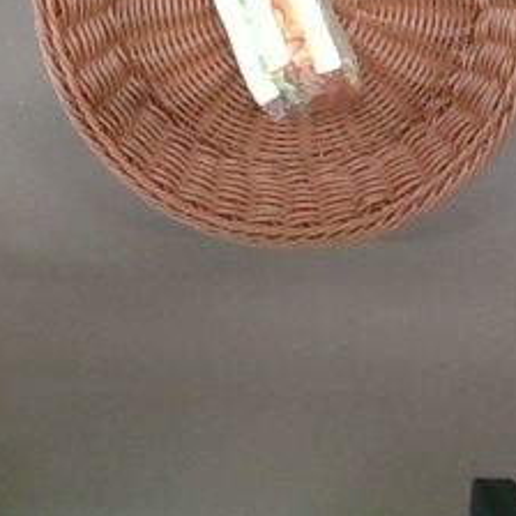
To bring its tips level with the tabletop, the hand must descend 42.9 cm.
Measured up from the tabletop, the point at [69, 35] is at 4.6 cm.
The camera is 56.6 cm above the tabletop.
